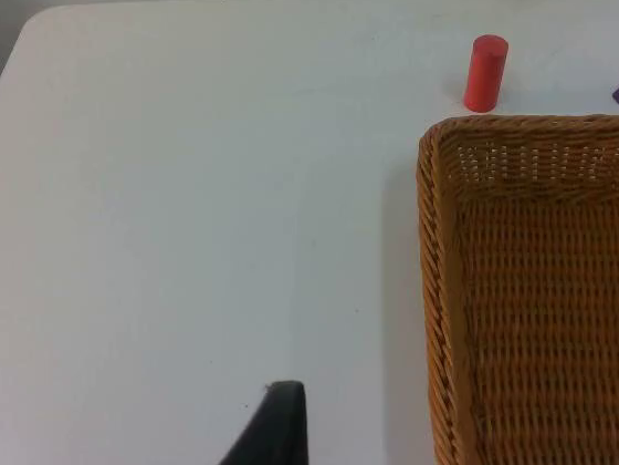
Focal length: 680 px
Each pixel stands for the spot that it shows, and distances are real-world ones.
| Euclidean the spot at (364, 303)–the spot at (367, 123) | 19.9 centimeters |
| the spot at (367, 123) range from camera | 60.8 centimeters |
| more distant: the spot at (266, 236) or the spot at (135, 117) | The spot at (135, 117) |
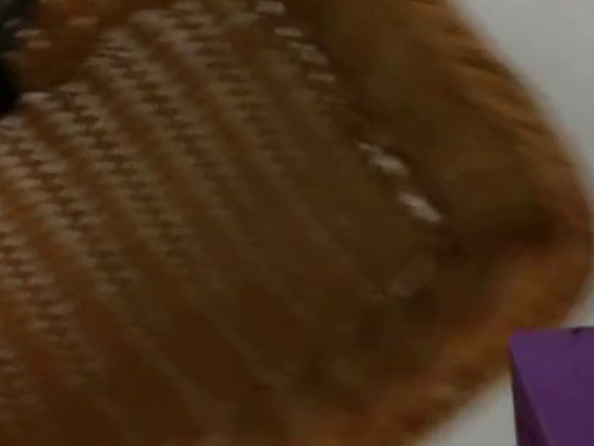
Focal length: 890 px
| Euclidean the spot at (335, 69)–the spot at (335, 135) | 3.3 centimeters |
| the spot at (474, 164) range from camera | 39.9 centimeters |
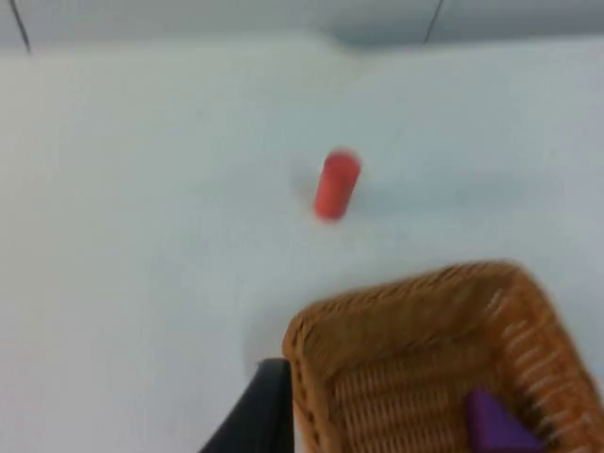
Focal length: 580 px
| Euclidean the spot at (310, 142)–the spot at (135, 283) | 20.7 centimeters |
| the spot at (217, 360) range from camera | 43.7 centimeters |
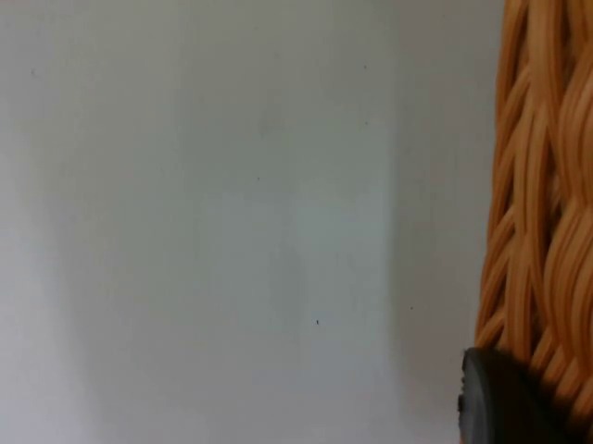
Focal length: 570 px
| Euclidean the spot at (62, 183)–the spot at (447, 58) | 16.1 centimeters |
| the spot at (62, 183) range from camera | 19.4 centimeters |
